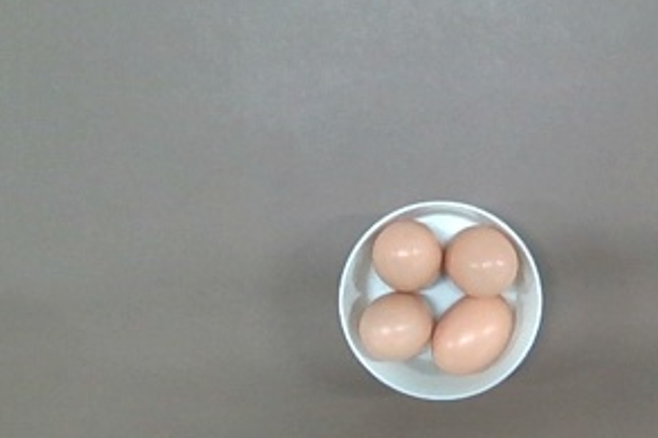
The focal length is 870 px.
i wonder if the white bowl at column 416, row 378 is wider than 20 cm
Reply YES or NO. NO
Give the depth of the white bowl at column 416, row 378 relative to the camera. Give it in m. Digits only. 0.522
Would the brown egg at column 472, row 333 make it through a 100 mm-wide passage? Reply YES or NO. YES
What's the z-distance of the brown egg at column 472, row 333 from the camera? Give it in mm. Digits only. 509
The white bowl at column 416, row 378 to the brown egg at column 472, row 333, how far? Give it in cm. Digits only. 4.6
